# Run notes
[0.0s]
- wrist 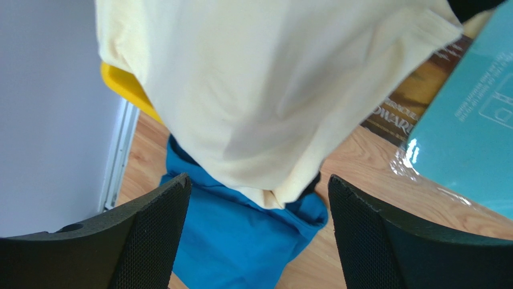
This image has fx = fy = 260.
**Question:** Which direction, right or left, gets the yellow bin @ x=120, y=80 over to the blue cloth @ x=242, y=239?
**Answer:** Right

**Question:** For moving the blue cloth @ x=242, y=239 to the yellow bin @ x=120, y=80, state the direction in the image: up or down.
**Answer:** Up

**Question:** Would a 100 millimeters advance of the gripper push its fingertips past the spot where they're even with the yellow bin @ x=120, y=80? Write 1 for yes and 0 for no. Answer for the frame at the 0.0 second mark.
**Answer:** 0

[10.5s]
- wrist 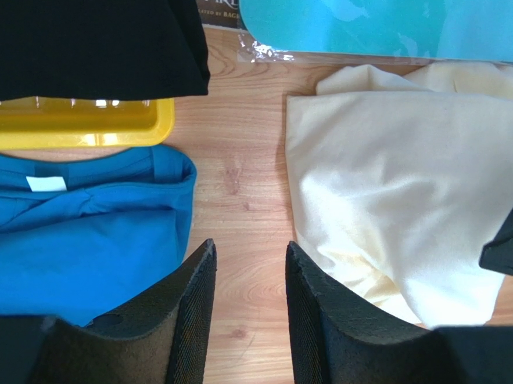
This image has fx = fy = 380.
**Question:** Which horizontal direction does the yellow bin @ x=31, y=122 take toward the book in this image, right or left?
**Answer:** Right

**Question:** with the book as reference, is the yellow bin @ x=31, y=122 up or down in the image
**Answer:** Down

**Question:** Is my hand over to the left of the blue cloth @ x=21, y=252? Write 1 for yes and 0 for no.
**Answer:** 0

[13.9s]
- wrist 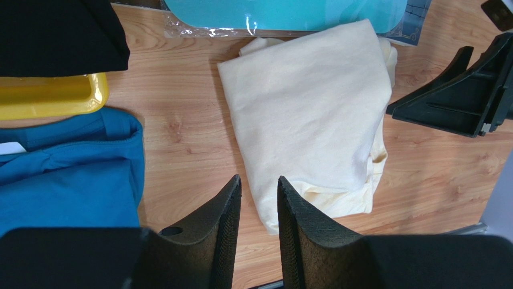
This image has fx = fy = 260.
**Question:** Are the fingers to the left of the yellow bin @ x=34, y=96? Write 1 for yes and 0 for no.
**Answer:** 0

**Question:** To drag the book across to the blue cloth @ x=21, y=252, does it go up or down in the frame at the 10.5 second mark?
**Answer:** Down

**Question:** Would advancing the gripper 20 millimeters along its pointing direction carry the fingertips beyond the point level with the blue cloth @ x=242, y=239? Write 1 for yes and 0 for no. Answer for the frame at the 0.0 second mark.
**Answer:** 0

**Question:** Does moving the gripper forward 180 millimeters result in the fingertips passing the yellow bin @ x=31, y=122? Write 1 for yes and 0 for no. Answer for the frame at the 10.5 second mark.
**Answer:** 1

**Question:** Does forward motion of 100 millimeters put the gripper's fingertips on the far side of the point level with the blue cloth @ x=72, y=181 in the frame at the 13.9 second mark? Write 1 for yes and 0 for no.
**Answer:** 1

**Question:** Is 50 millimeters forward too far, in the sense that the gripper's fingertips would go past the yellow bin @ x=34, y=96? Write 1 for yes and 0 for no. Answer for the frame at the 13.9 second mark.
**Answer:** 0

